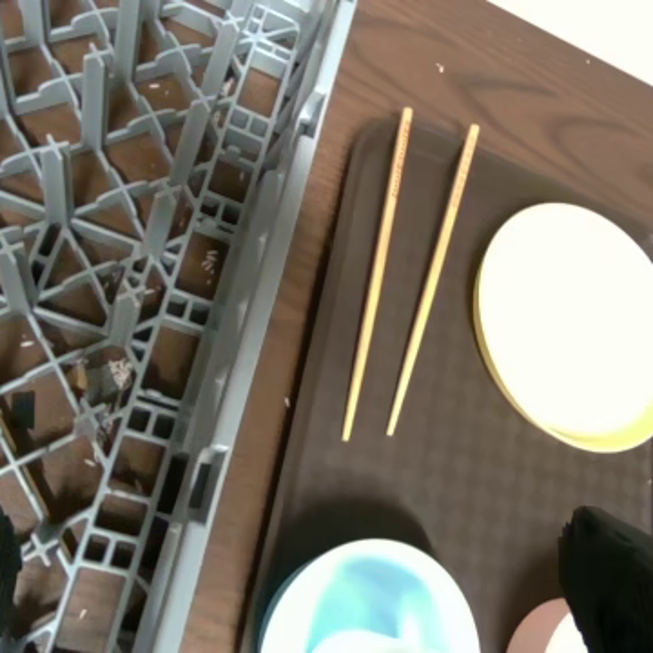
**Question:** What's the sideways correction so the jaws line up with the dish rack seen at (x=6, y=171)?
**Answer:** 15.5cm left.

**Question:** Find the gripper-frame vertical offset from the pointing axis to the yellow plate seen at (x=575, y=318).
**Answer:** 11.7cm down.

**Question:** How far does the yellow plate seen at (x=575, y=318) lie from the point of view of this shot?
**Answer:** 44.3cm.

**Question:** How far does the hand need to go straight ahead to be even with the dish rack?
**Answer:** 25.6cm.

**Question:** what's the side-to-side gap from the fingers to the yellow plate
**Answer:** 21.7cm right.

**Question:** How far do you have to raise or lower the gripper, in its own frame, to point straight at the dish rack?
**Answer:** 0.7cm up.

